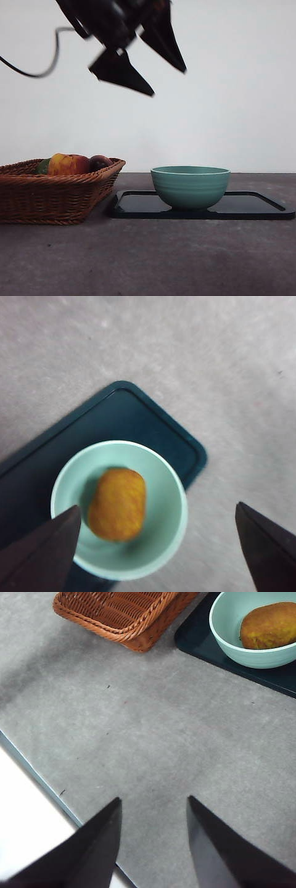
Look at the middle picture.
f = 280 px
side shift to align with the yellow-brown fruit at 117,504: 0.040 m to the left.
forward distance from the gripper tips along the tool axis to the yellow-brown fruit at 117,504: 0.120 m.
